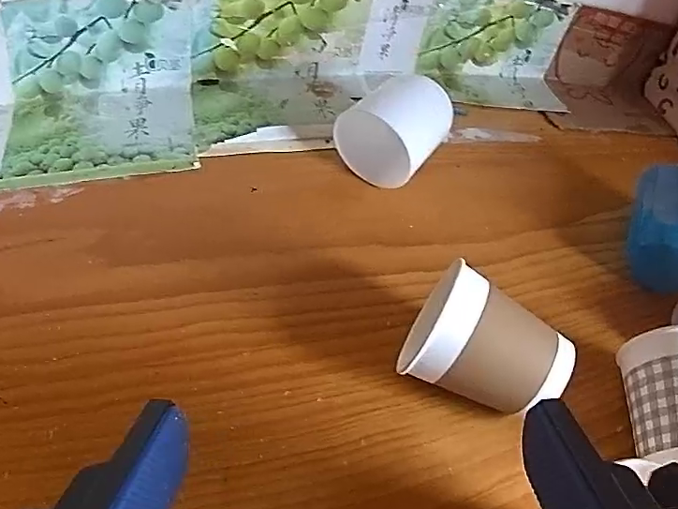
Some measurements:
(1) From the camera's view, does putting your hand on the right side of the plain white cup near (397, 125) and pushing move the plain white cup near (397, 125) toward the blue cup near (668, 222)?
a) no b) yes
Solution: a
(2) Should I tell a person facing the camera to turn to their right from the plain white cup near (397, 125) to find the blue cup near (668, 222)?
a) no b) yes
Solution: a
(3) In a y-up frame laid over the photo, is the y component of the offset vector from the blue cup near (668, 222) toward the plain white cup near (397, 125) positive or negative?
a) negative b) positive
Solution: b
